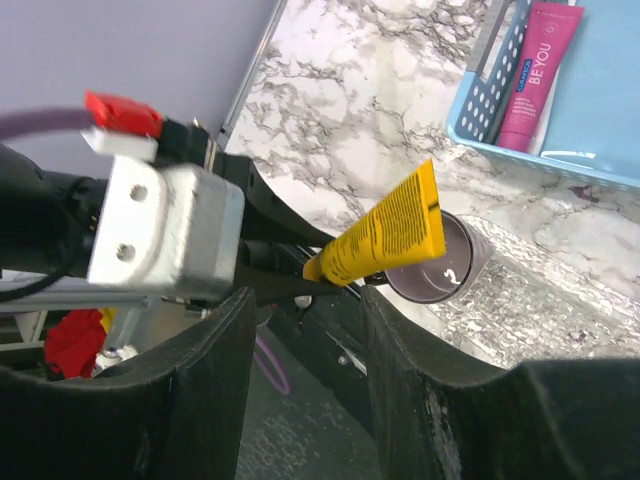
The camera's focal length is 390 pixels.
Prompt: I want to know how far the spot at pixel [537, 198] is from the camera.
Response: 38.9 cm.

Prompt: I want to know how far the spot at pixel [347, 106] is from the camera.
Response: 53.9 cm.

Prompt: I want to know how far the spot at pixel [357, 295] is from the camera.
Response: 50.5 cm.

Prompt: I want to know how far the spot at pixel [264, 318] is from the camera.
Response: 59.3 cm.

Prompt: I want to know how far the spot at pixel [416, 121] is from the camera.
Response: 47.4 cm.

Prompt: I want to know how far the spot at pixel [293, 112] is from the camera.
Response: 60.0 cm.

